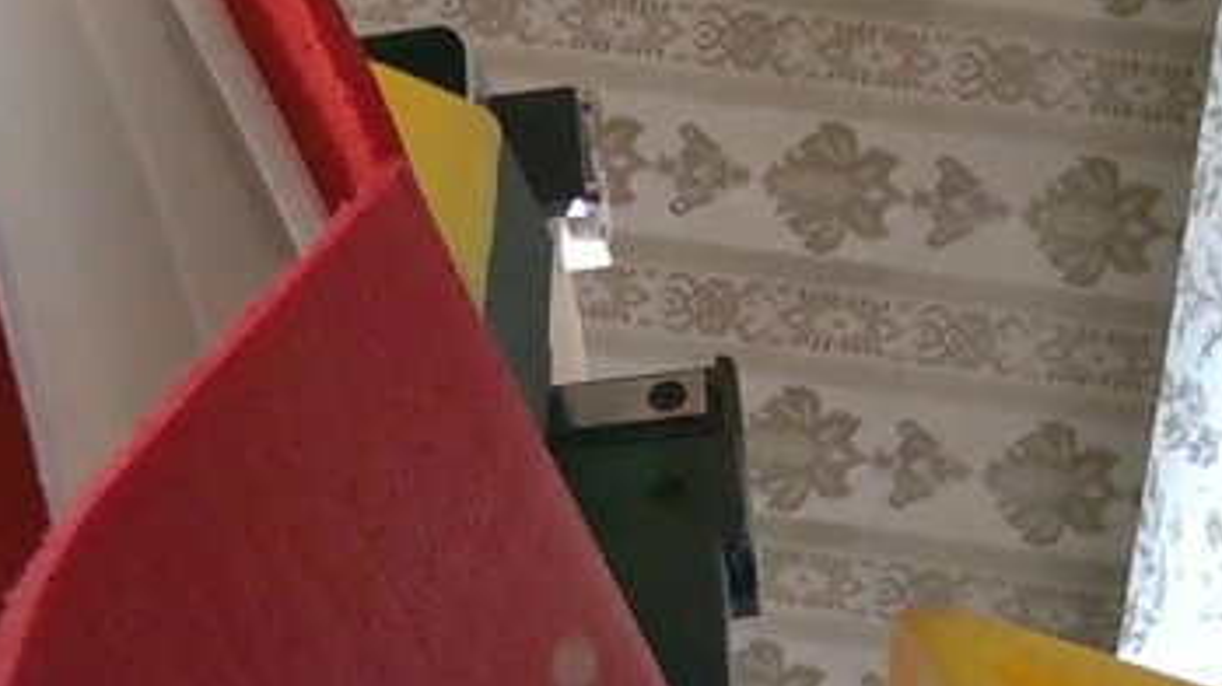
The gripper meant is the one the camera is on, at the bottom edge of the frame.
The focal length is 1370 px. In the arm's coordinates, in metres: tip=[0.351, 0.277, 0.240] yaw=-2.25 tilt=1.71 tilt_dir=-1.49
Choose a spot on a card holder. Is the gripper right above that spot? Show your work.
Card holder: pixel (407, 596)
Where the gripper would land: (664, 680)
Error right in the picture ≈ 0.002 m
Error up in the picture ≈ -0.026 m (measured parallel to the ground, though from here the point appears above the landing spot)
Picture right, in the arm's axes = (cos(yaw), sin(yaw)) = (cos(-2.25), sin(-2.25)) = (-0.628, -0.778)
Picture up, in the arm's axes = (-sin(yaw), cos(yaw)) = (0.778, -0.628)
Move = error right × picture right + error up × picture up = 0.002 × (-0.628, -0.778) + (-0.026) × (0.778, -0.628) = (-0.021, 0.015) m
Goal = tip + move = (0.351, 0.277) + (-0.021, 0.015) = (0.330, 0.292) m
Length of the move = √((-0.021)² + 0.015²) = 0.026 m
Lined up (within 0.02 m)? 0.026 ≥ 0.02, so no
